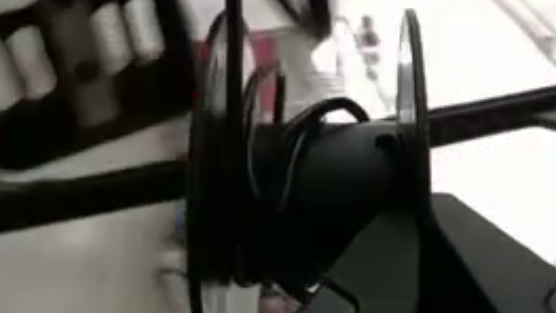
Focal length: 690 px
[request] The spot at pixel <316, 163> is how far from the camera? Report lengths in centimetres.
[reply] about 12.2 cm
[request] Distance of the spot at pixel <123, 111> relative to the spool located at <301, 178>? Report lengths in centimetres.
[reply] about 6.4 cm
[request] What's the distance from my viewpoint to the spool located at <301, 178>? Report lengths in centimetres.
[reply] about 12.1 cm
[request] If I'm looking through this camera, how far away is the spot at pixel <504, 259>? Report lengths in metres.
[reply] about 0.078 m
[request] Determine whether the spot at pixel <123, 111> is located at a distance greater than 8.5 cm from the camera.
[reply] yes
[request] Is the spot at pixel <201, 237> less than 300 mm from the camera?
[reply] yes
